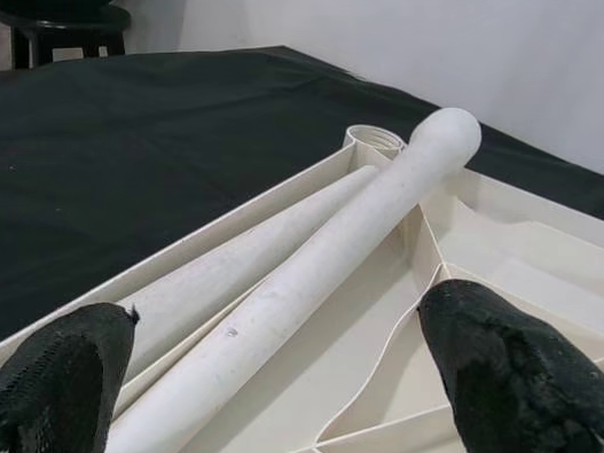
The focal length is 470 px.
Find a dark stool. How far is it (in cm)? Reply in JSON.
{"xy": [88, 29], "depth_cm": 89.9}
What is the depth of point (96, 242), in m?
0.328
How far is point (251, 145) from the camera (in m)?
0.488
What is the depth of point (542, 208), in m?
0.362
